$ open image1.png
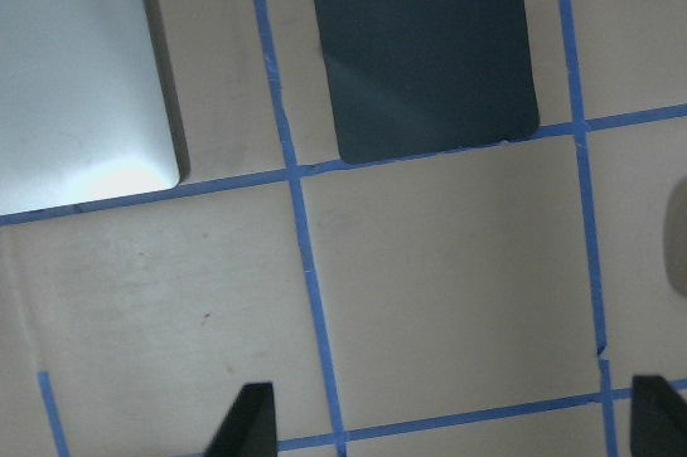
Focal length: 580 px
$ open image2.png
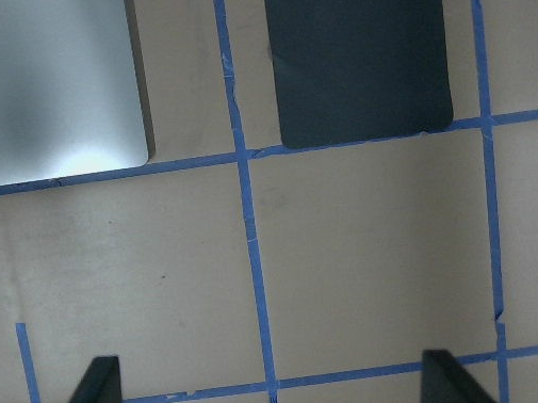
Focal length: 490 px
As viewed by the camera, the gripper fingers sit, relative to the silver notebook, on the right.
